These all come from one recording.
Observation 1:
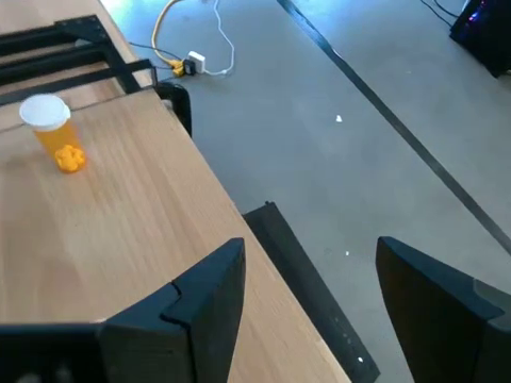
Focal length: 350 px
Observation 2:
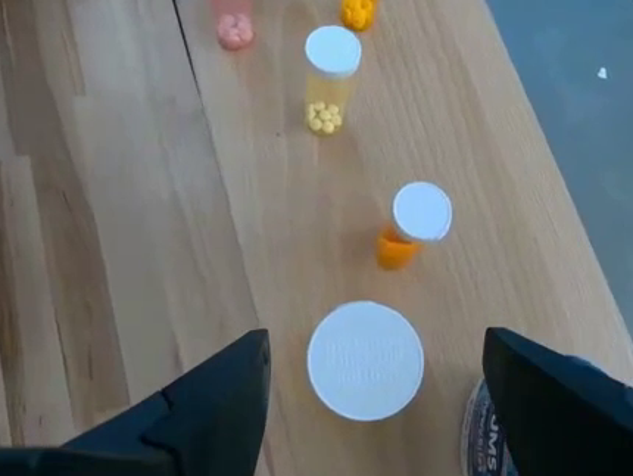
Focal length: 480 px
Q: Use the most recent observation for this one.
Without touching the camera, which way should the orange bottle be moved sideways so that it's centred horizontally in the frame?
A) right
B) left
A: B)
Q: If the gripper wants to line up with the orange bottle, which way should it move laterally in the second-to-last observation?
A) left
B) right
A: A)
